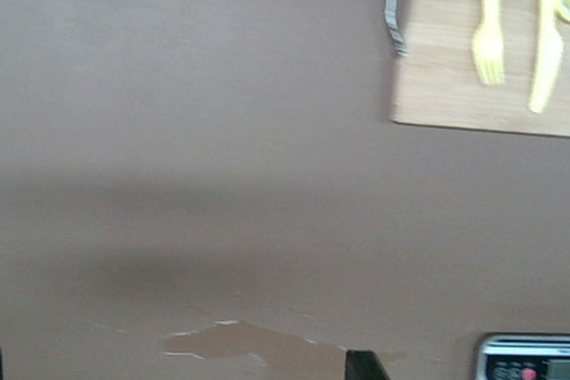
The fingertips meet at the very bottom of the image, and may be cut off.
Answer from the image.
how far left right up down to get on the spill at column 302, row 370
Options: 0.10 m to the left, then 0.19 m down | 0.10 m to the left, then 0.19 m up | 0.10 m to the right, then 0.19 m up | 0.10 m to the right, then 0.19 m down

0.10 m to the right, then 0.19 m down

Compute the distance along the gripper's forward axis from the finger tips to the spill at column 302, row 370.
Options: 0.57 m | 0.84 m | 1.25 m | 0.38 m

0.38 m

